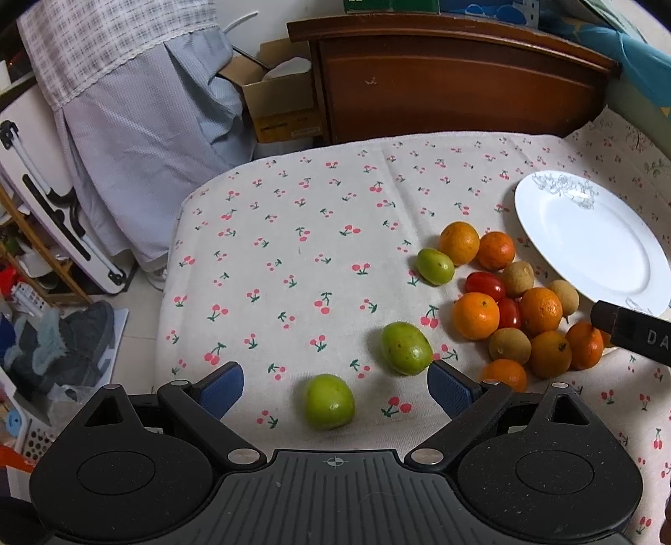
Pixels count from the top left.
the green fruit at (329,403) aperture needed: 2.7 cm
estimated depth of the cloth at (294,235): 27.9 cm
range to the green fruit at (329,403): 16.3 cm
